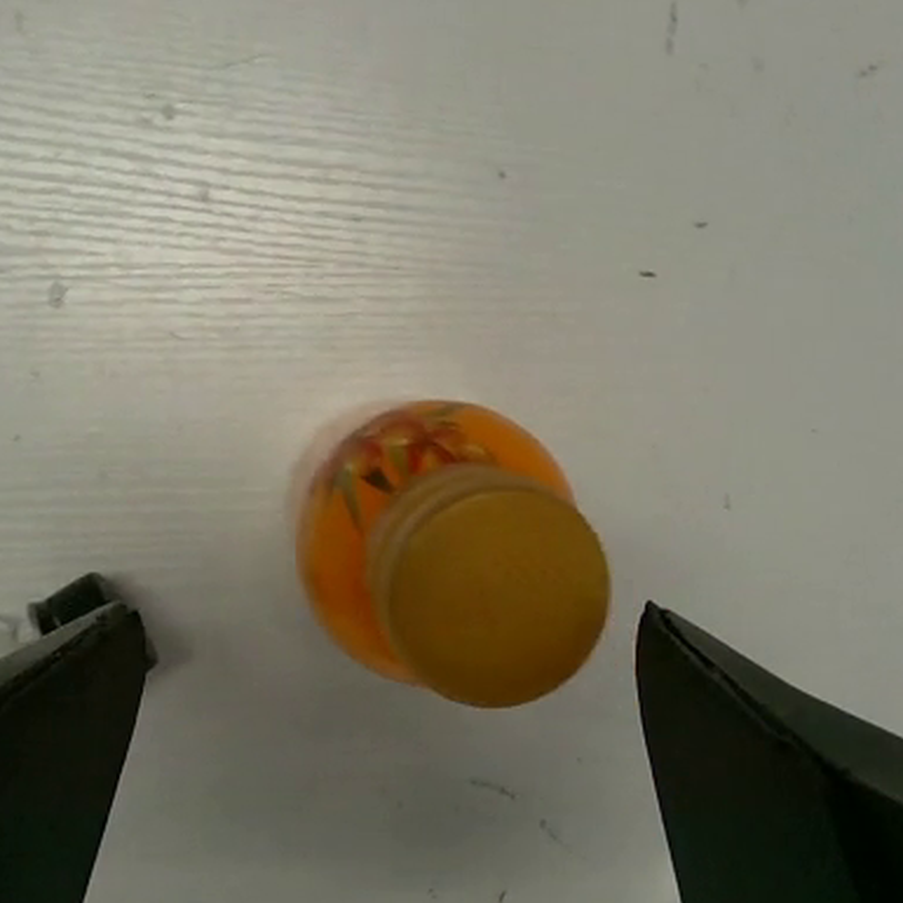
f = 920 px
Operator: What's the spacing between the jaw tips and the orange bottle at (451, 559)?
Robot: 15 mm
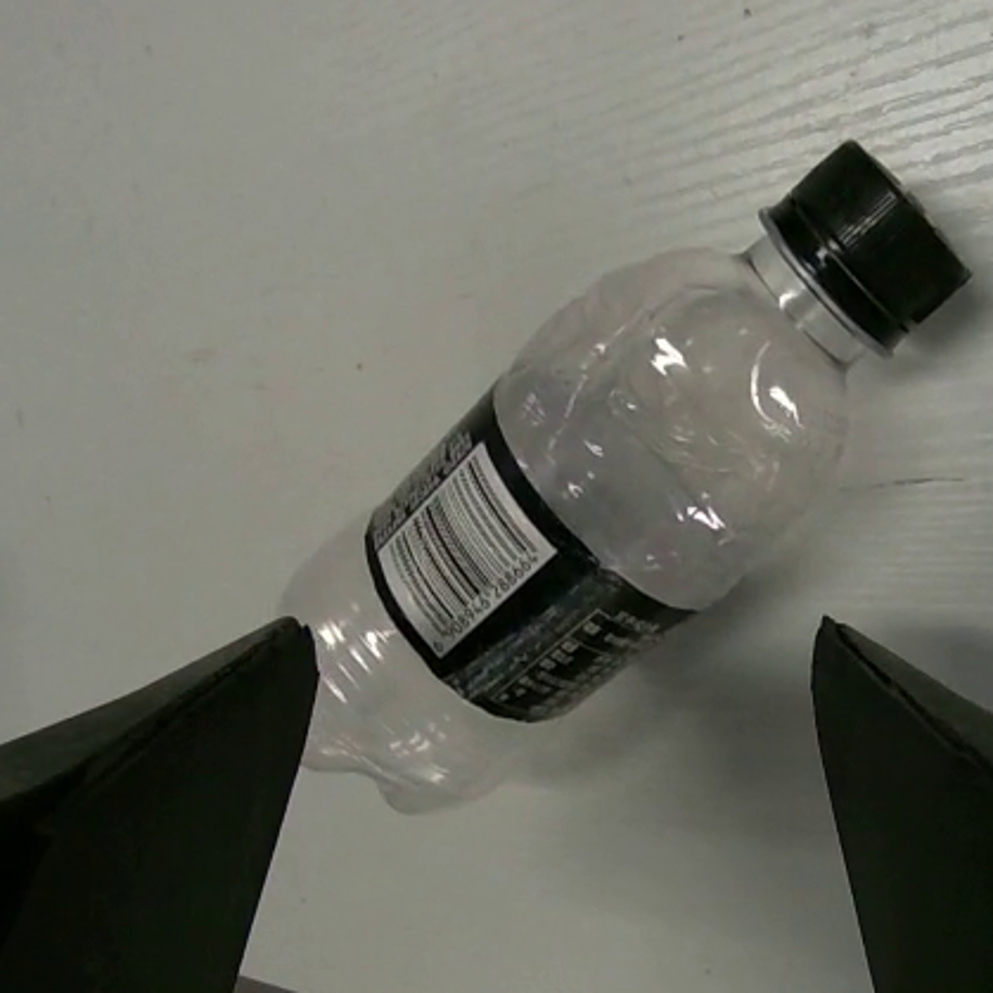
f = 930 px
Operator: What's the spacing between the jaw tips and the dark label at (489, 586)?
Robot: 19 mm
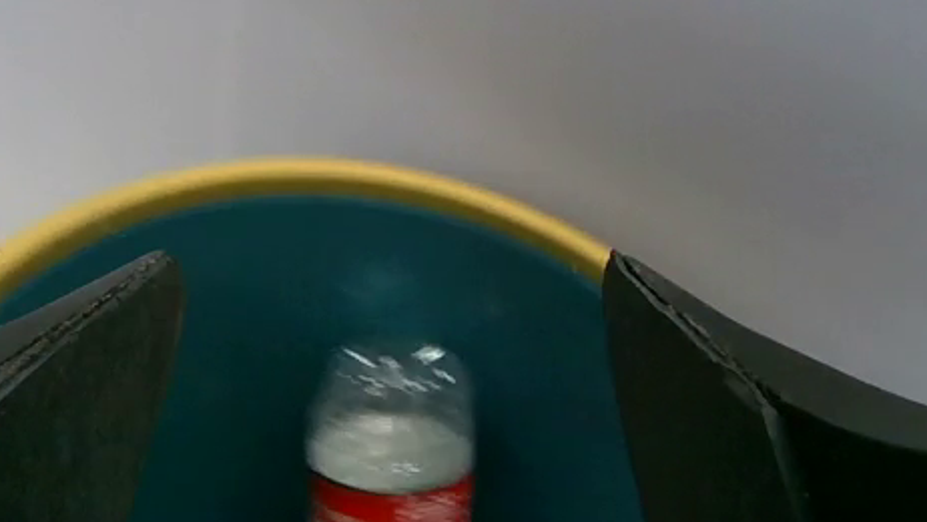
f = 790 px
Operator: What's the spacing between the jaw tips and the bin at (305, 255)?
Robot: 152 mm
